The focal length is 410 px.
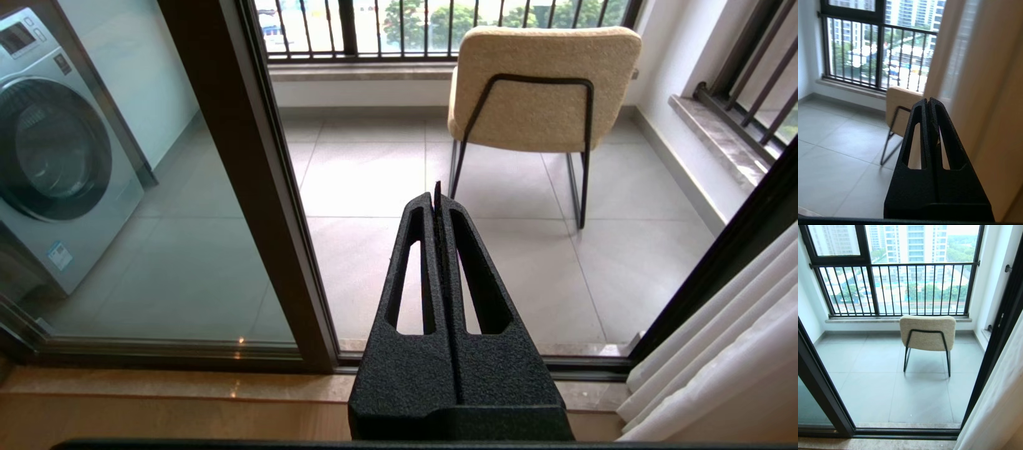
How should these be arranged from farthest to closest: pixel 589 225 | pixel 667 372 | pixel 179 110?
1. pixel 589 225
2. pixel 667 372
3. pixel 179 110

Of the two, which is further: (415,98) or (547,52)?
(415,98)

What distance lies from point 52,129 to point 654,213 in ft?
6.65

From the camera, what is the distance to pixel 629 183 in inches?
75.06

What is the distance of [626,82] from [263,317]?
1.27 metres

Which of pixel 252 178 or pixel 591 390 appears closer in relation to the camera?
pixel 252 178

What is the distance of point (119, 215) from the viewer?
79.9 cm

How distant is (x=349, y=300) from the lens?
1486 millimetres

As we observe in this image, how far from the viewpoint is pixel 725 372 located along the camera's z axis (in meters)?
0.70

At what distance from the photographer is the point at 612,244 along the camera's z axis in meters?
1.63

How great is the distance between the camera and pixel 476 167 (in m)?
2.00

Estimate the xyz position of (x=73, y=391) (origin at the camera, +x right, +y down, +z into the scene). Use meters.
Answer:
(-0.999, 0.491, 1.243)

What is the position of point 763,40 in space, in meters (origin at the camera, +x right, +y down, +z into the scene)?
(1.403, -0.738, 1.517)

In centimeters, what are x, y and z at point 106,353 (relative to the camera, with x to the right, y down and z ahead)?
(-90.3, 37.0, 124.7)

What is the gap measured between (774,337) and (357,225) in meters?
1.37

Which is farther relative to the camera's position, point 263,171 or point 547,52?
point 547,52

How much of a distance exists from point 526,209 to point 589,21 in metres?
1.12

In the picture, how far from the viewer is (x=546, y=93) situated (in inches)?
51.00

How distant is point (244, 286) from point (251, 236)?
225mm

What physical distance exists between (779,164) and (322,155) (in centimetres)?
177.3

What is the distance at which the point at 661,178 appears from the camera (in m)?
1.92

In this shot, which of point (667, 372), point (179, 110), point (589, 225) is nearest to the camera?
point (179, 110)

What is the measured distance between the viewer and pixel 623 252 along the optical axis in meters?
1.61
